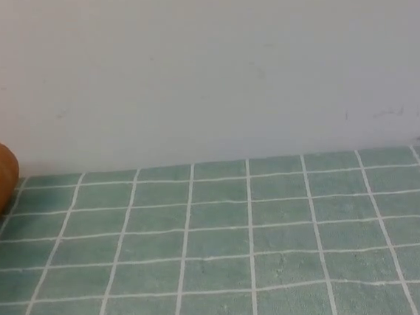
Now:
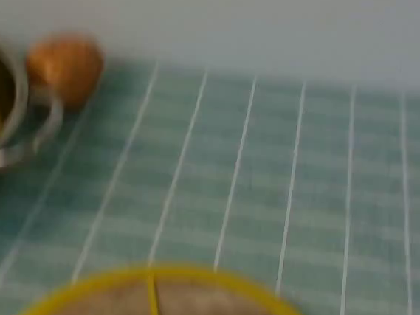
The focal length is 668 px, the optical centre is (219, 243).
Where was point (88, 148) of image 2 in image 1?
[3, 266]
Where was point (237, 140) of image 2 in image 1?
[179, 225]
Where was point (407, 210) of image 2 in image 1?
[395, 254]
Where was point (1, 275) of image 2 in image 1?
out of view
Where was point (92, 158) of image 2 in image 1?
[9, 275]
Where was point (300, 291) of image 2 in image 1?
out of view
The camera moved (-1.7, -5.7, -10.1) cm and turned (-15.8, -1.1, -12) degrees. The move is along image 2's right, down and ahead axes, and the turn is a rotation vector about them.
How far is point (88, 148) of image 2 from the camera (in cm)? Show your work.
Same point in image 1: (3, 266)
Lens distortion: small
Without the rotation = (3, 266) rotated by (15.8, 1.1, 12) degrees = (29, 34)
Shift in y = 34 - 148 = -114 px
Pixels from centre = 34 - 243 = -209 px
Depth = (focal length × move down - pixels from centre × move ahead) / shift = (668 × (-5.7) - (-209) × (-10.1)) / (-114) = (-3807.6 - 2110.9) / (-114) = -5918.5 / (-114) = 51.9 cm
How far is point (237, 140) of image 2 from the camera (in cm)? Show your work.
Same point in image 1: (179, 225)
Lens distortion: small
Without the rotation = (179, 225) rotated by (15.8, 1.1, 12) degrees = (215, 29)
Shift in y = 29 - 140 = -111 px
Pixels from centre = 29 - 243 = -214 px
Depth = (focal length × move down - pixels from centre × move ahead) / shift = (668 × (-5.7) - (-214) × (-10.1)) / (-111) = (-3807.6 - 2161.4) / (-111) = -5969 / (-111) = 53.8 cm
